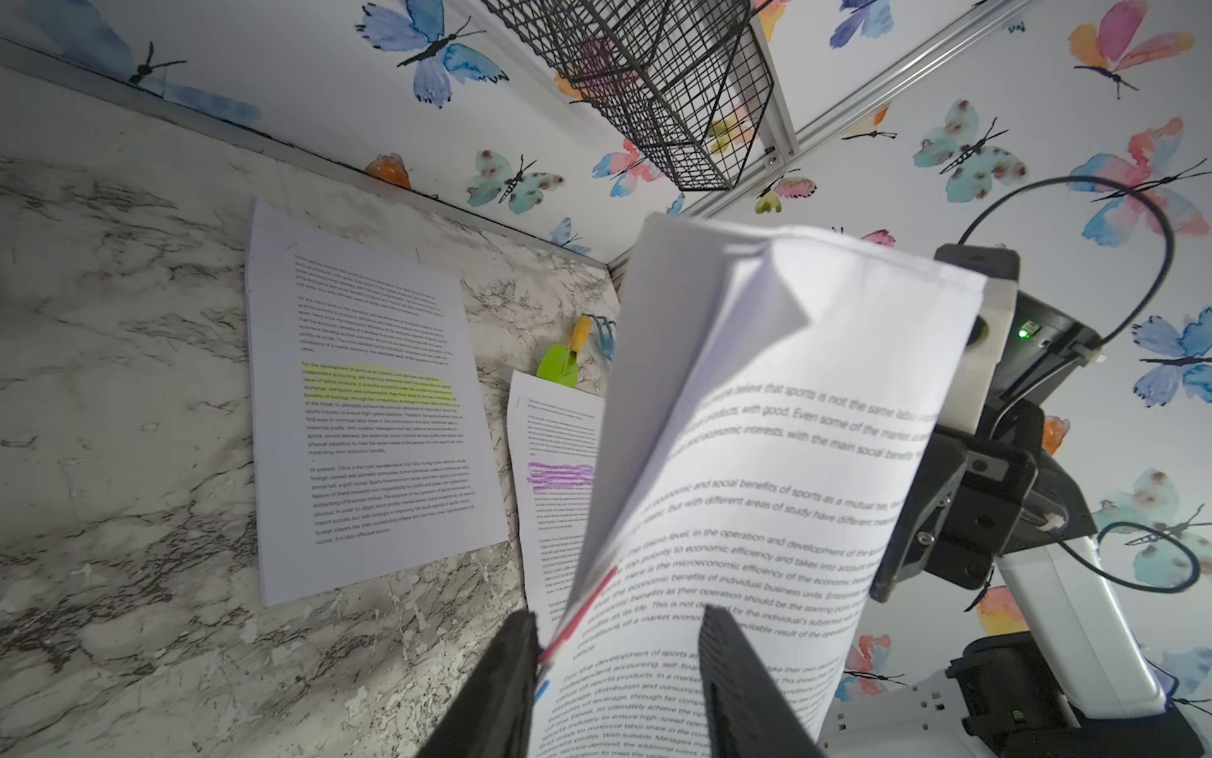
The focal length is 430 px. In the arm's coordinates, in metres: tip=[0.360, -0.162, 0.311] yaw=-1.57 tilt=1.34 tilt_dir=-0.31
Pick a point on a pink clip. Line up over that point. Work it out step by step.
Pink clip: at (565, 633)
Where the gripper would land: (193, 723)
Gap right in the image ≈ 0.007 m
Gap up in the image ≈ 0.003 m
Image right, in the arm's axes = (cos(yaw), sin(yaw)) = (cos(-1.57), sin(-1.57)) = (0.001, -1.000)
Image up, in the arm's axes = (-sin(yaw), cos(yaw)) = (1.000, 0.001)
Move = gap right * image right + gap up * image up = 0.007 * (0.001, -1.000) + 0.003 * (1.000, 0.001) = (0.003, -0.007) m
Goal = tip + move = (0.360, -0.162) + (0.003, -0.007) = (0.363, -0.169) m
Distance to move = sqrt(0.003^2 + (-0.007)^2) = 0.008 m
Lined up already (within 0.02 m)? 0.008 < 0.02, so yes
